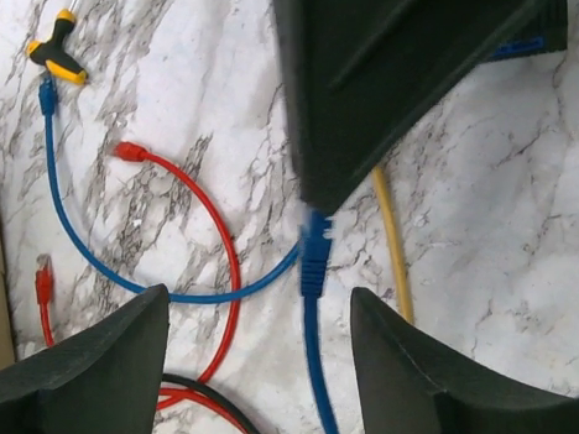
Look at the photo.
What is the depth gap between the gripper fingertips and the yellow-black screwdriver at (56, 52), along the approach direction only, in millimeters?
316 mm

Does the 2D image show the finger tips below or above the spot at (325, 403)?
above

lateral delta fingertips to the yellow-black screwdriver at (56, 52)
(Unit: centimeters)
19.1 cm left

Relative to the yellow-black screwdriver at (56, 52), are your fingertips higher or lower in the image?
lower

